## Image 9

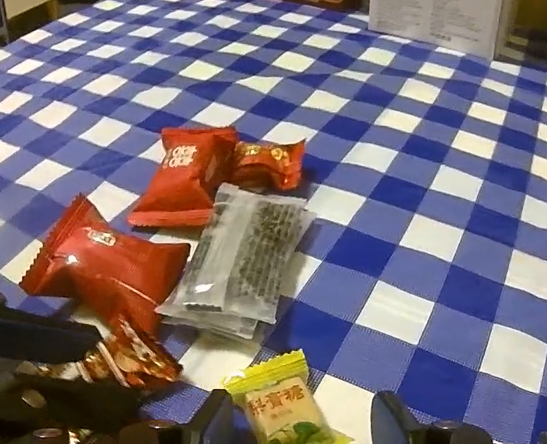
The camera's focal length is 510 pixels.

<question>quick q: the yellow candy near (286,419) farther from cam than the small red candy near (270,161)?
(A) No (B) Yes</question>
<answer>A</answer>
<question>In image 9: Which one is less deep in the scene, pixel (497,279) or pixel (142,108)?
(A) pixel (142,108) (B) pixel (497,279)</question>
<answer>B</answer>
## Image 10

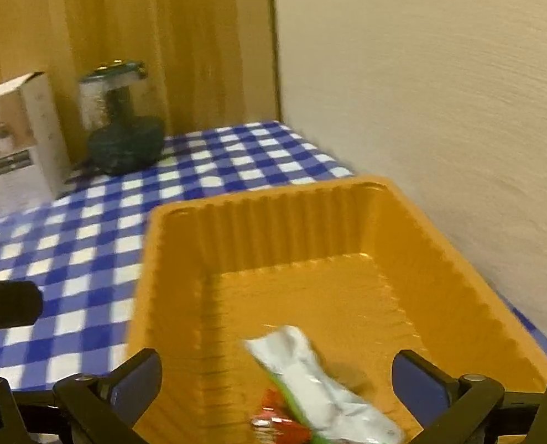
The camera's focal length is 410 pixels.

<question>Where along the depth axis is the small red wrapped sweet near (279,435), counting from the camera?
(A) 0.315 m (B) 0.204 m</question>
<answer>B</answer>
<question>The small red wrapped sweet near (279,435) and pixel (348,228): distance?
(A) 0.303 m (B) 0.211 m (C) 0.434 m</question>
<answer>B</answer>
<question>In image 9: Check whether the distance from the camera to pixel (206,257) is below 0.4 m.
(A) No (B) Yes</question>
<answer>B</answer>
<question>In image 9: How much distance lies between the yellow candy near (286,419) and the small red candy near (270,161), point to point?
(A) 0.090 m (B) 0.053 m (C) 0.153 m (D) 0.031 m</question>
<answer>C</answer>
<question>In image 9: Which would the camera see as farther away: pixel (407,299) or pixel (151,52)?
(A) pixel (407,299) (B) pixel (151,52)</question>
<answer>B</answer>
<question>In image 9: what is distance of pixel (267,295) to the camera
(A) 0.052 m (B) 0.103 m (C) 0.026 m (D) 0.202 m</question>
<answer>D</answer>
